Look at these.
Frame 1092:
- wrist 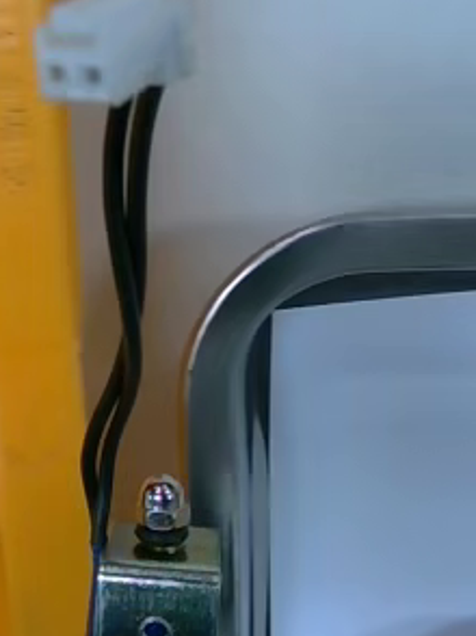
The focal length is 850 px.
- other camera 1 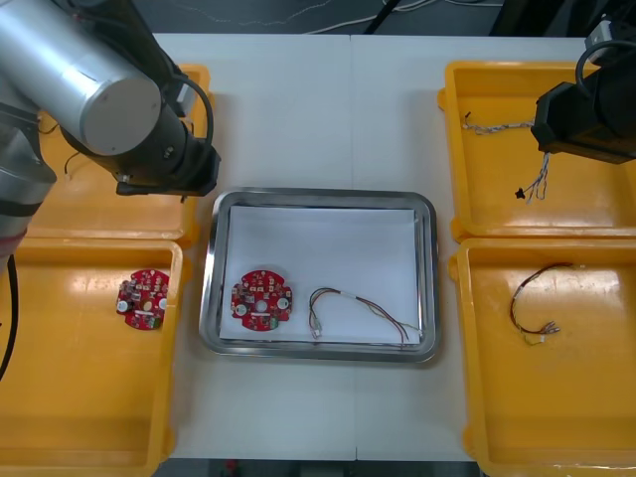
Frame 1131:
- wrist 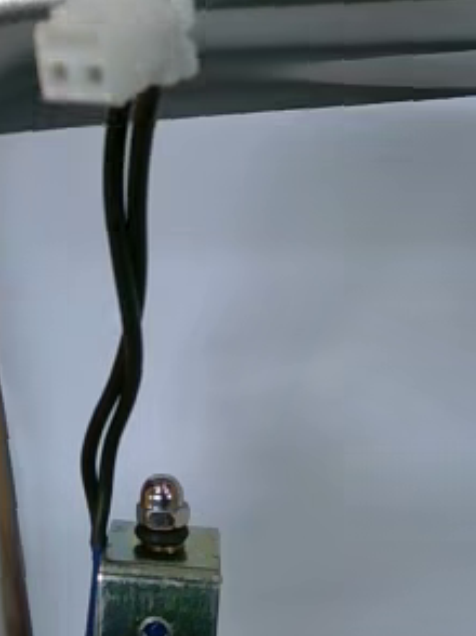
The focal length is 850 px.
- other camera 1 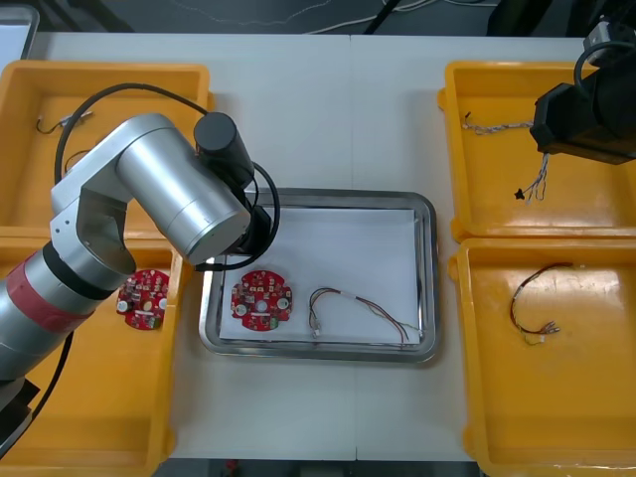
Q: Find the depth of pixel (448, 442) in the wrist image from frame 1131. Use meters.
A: 0.145
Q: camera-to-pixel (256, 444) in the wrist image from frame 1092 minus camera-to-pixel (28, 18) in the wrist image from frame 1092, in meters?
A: 0.093
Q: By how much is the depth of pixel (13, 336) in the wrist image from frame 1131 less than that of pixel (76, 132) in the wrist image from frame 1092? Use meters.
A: 0.059
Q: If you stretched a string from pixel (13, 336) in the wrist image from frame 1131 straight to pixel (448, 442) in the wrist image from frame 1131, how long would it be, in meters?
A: 0.073
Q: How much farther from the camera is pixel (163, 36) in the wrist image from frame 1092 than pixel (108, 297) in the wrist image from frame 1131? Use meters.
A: 0.053
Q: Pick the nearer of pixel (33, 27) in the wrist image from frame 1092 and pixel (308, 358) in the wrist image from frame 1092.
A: pixel (33, 27) in the wrist image from frame 1092
